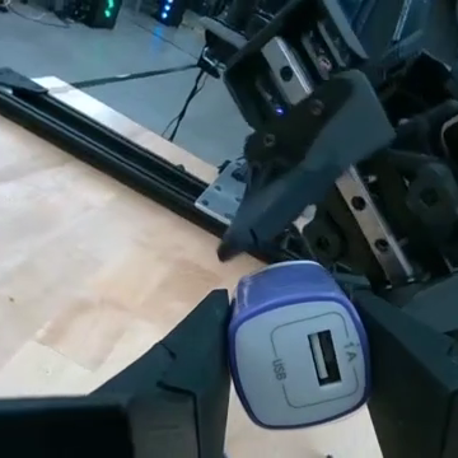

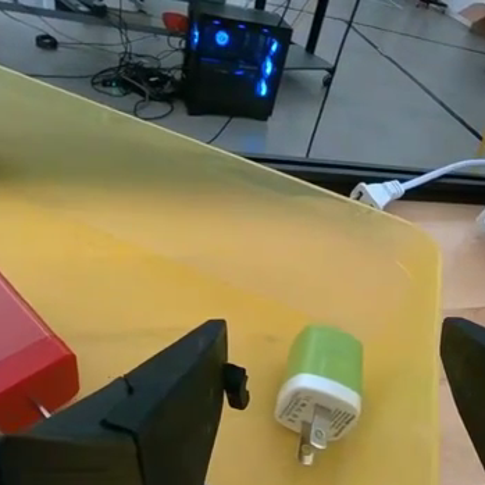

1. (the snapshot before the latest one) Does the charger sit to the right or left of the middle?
right
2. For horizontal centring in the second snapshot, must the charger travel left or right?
left
